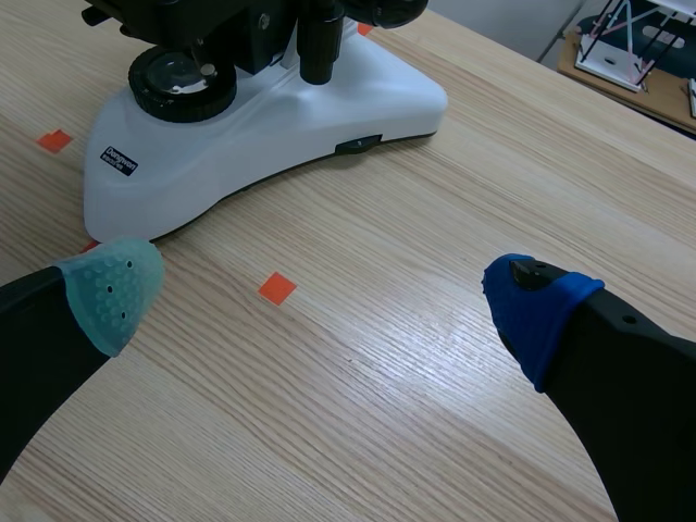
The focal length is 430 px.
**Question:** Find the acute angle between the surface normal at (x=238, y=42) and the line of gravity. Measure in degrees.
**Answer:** 79 degrees

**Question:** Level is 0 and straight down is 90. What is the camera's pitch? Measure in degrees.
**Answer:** 61 degrees

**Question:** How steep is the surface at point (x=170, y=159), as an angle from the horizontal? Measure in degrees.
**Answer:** 24 degrees

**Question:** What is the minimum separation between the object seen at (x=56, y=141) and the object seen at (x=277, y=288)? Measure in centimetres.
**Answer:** 19.6 centimetres

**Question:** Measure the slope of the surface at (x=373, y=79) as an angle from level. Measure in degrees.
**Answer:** 14 degrees

